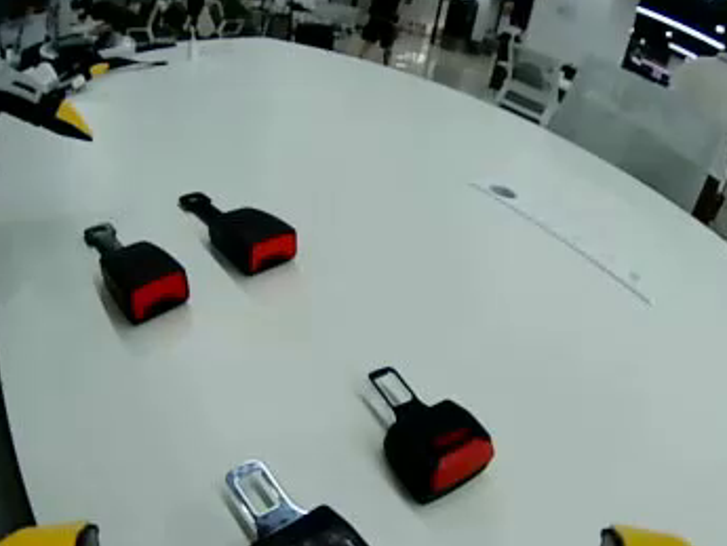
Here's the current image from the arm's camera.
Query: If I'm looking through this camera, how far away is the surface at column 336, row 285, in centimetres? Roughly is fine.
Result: 37cm
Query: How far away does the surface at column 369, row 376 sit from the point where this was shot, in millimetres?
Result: 277mm
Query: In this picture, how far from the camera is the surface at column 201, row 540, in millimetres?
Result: 176mm
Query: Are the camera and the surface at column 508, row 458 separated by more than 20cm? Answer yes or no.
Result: yes
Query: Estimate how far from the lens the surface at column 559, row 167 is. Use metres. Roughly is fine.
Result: 0.82m
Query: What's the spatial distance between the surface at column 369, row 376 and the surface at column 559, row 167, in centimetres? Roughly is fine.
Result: 73cm
